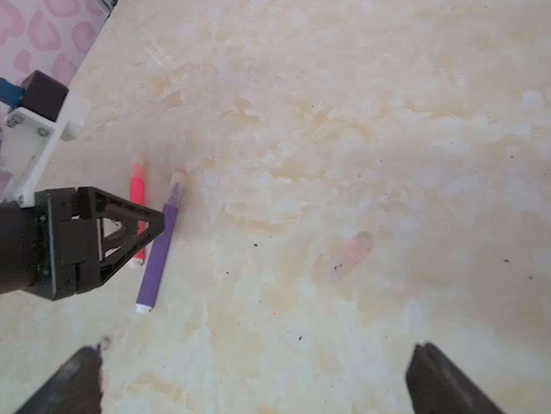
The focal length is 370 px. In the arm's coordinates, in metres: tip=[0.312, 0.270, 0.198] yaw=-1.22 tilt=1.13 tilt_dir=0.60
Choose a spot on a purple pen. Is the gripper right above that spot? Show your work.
Purple pen: pixel (154, 267)
Where the gripper would land: (389, 400)
Offset right in the picture ≈ -0.194 m
Offset up in the picture ≈ 0.107 m
Picture right, in the arm's axes = (cos(yaw), sin(yaw)) = (cos(-1.22), sin(-1.22)) = (0.344, -0.939)
Picture up, in the arm's axes = (-sin(yaw), cos(yaw)) = (0.939, 0.344)
Move = offset right × picture right + offset up × picture up = -0.194 × (0.344, -0.939) + 0.107 × (0.939, 0.344) = (0.034, 0.219) m
New position = tip + move = (0.312, 0.270) + (0.034, 0.219) = (0.346, 0.489) m
Distance to move = √(0.034² + 0.219²) = 0.222 m
Lined up (within 0.02 m)? 0.222 ≥ 0.02, so no
